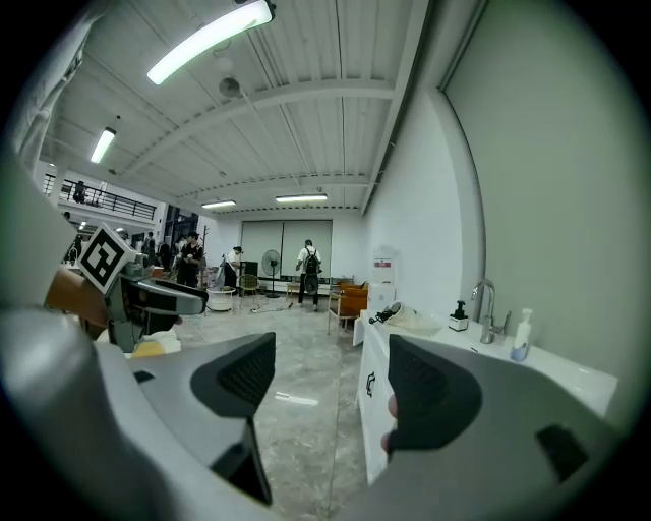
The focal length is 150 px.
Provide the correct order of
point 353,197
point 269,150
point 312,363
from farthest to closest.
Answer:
point 353,197 > point 269,150 > point 312,363

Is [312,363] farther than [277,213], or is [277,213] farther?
[277,213]

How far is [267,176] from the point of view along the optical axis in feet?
10.10

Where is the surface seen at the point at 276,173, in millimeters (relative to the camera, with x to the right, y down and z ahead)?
(-1145, -1891, 2985)

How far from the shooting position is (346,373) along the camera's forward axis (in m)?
1.35

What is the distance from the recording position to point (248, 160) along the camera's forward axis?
2.44m

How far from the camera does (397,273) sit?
175.5cm

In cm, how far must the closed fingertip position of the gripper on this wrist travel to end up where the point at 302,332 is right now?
250.5

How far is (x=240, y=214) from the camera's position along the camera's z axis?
16.639 feet

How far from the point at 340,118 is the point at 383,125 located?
597mm

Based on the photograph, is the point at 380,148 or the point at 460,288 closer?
the point at 460,288

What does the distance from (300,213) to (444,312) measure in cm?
492.3

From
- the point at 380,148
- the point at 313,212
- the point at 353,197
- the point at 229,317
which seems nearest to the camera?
the point at 380,148

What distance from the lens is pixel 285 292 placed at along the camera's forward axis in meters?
4.91

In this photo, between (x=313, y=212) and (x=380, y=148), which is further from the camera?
(x=313, y=212)

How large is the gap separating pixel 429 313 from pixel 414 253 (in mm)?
575

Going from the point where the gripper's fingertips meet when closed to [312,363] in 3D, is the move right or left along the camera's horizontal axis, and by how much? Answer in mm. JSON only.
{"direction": "left", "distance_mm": 171}

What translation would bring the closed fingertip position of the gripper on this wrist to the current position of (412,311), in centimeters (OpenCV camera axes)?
(45.9, 22.5, 64.6)

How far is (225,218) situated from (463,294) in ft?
22.00

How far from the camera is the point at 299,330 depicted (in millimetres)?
2403

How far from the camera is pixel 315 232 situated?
4.99 m

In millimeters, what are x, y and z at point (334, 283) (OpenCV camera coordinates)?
(169, 746, 4983)

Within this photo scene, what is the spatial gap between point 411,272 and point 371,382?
105.0 centimetres

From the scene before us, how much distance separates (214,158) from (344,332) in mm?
3976

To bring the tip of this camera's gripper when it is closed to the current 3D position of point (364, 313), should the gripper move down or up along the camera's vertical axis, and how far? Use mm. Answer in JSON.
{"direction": "down", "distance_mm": 258}

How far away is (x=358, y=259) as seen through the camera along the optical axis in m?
4.90

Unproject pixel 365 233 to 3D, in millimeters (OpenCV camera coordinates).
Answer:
(1172, -865, 4798)
